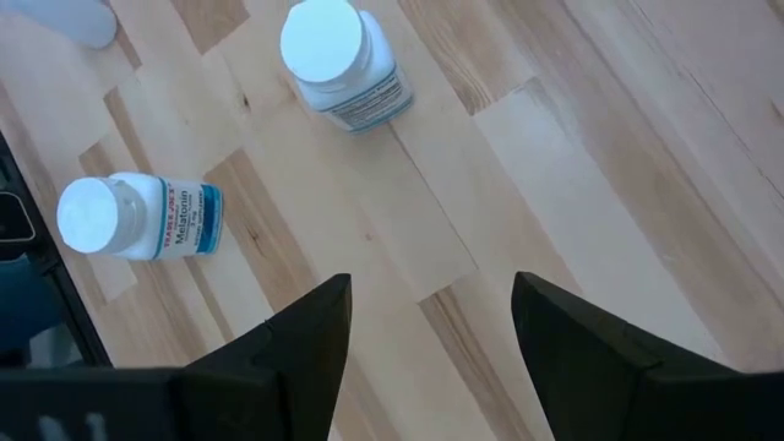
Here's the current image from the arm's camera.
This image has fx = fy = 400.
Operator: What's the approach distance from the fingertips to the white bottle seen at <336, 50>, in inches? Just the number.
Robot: 3.6
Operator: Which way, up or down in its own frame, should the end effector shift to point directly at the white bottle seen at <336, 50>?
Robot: up
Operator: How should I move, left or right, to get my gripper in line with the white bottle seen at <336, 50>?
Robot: left
